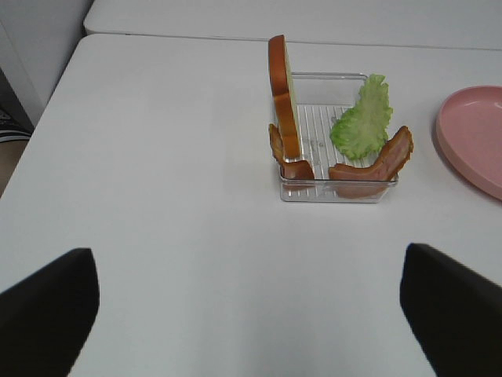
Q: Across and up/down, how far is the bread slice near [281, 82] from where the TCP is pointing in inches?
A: 1.6 right; 0.5 up
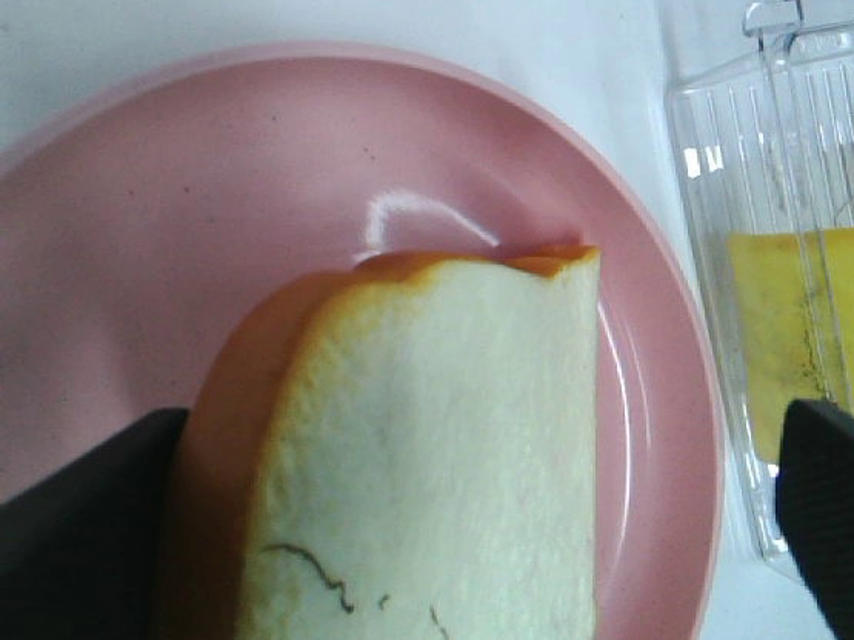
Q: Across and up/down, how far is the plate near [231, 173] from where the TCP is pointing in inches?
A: 2.2 left; 1.2 up
